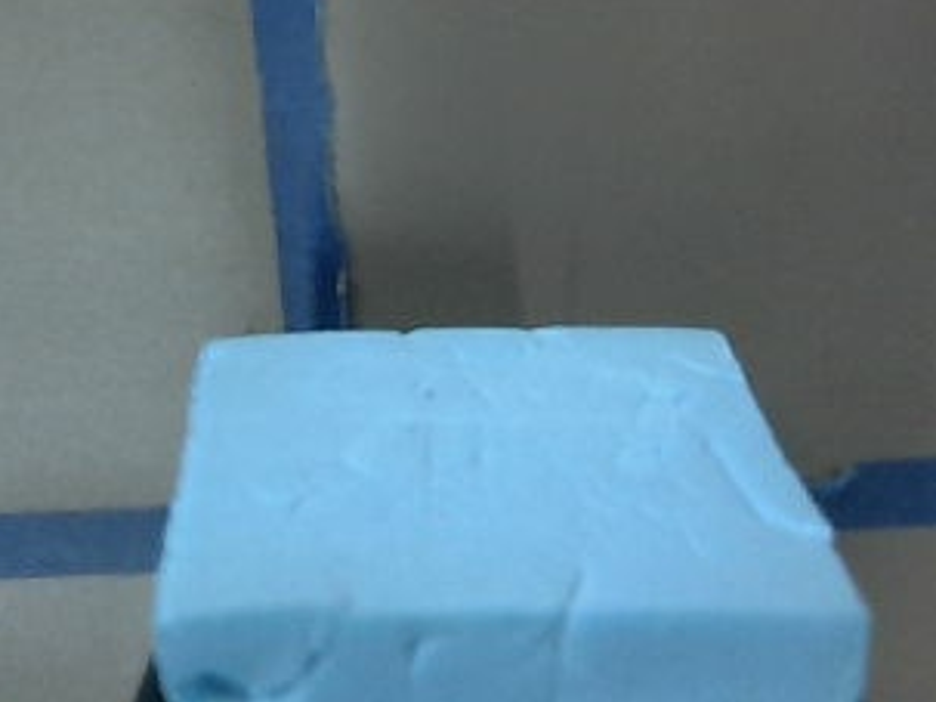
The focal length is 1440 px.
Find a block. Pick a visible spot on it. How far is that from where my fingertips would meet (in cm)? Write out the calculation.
Where the fingertips would meet: at (476, 678), depth: about 16.0 cm
Block: at (511, 616), depth: about 11.6 cm
Ahead = object depth - fingertip depth = 11.6 - 16.0 = -4.4 cm
Right of the fingertips: about 0.0 cm
Down from the fingertips: about -2.1 cm
Distance = sqrt(ahead^2 + right^2 + down^2) = sqrt((-4.4)^2 + 0.0^2 + (-2.1)^2) = 4.9 cm
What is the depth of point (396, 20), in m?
0.188
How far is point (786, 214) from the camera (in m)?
0.189
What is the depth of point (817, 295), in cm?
19.1
